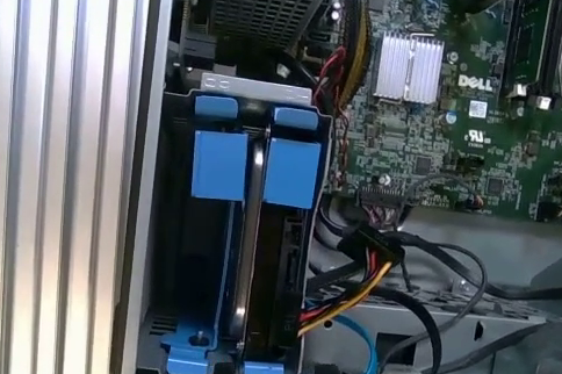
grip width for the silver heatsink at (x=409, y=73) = 44 mm
